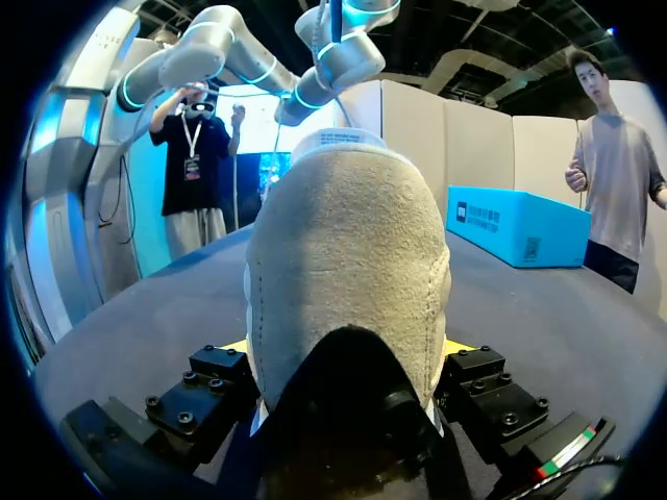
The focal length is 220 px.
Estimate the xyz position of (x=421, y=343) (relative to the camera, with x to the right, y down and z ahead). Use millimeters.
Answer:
(24, 29, 66)

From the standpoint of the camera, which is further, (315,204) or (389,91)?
(389,91)

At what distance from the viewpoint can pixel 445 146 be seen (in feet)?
5.646

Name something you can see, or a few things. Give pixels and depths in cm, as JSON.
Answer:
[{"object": "sneaker", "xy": [348, 261], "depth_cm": 6.6}]

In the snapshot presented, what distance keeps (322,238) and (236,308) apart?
0.182 meters

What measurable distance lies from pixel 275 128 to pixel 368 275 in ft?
6.227

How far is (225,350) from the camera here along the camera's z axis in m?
0.081

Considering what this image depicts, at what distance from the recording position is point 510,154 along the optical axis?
63.88 inches

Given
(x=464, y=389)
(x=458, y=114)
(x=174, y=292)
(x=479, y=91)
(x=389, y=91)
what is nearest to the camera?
(x=464, y=389)

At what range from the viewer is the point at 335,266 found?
0.066 metres

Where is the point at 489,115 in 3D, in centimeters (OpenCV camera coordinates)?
(143.0, -143.3, 153.3)

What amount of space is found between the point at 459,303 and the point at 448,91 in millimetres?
5784

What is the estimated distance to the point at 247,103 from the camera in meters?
1.345

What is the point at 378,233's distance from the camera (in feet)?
0.222

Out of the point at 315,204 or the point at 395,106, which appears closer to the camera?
the point at 315,204

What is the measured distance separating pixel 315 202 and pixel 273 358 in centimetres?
5.3

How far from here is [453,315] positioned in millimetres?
199

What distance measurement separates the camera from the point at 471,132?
162.5 centimetres
